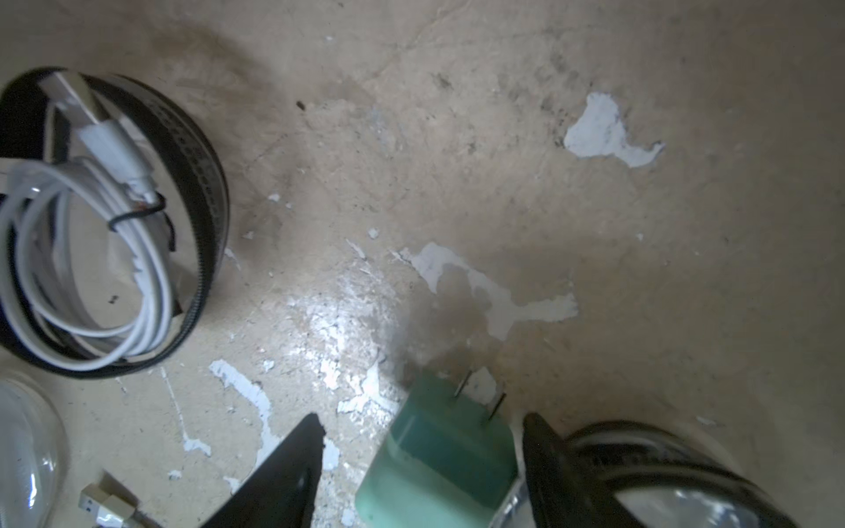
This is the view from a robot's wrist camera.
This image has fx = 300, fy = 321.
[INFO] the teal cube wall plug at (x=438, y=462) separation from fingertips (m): 0.010
